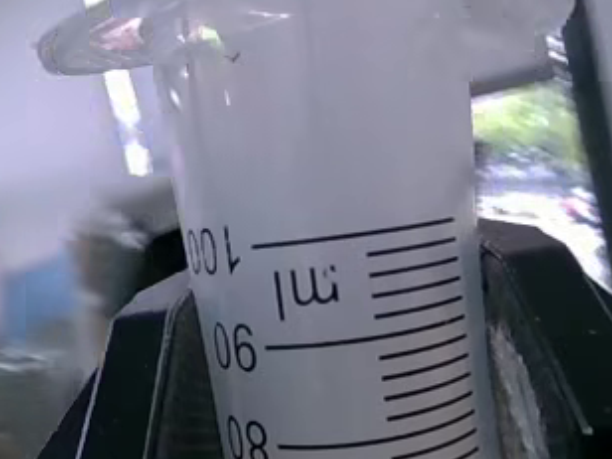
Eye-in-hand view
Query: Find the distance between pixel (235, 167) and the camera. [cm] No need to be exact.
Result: I'd estimate 8 centimetres.
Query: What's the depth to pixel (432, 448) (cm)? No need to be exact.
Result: The depth is 8 centimetres.
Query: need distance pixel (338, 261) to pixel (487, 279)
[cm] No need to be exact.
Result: ~2 centimetres
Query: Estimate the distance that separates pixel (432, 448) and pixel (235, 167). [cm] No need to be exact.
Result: About 3 centimetres, straight-line.
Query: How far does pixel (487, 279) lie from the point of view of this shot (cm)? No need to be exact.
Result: I'd say 9 centimetres.
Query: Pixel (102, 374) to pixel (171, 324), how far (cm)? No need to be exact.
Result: I'd say 1 centimetre.
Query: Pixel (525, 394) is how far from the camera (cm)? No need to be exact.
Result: The camera is 8 centimetres from pixel (525, 394).
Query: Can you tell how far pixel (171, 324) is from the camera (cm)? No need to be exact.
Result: Looks like 8 centimetres.
